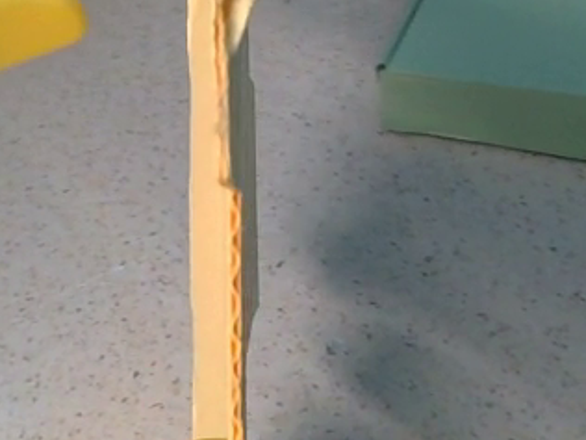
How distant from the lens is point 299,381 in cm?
38.5

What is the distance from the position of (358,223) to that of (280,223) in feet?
0.159

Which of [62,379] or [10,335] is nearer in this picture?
[62,379]

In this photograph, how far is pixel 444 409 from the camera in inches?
14.03

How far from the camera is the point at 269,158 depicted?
476 mm

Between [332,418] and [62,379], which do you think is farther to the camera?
[62,379]

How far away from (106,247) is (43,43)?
29.0cm

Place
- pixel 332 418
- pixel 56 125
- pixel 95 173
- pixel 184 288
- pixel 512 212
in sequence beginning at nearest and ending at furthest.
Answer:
1. pixel 332 418
2. pixel 512 212
3. pixel 184 288
4. pixel 95 173
5. pixel 56 125

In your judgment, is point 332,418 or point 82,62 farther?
point 82,62

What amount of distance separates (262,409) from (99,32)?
380mm

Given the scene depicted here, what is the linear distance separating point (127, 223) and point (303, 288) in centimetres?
14.0

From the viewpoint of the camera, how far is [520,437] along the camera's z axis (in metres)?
0.340

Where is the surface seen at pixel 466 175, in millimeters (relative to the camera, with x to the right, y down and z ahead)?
(99, -26, 426)

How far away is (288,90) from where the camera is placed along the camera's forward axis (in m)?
0.506

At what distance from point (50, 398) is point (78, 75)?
0.927 feet

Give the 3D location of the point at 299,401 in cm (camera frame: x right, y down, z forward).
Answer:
(0.3, 9.4, 37.9)

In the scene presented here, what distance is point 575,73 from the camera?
0.390 metres

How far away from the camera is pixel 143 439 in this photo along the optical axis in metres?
0.392

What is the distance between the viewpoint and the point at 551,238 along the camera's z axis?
390 millimetres

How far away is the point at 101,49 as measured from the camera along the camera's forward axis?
0.599m

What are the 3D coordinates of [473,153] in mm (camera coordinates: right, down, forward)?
(105, -39, 433)

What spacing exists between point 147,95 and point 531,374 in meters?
0.340

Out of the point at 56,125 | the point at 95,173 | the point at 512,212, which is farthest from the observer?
the point at 56,125
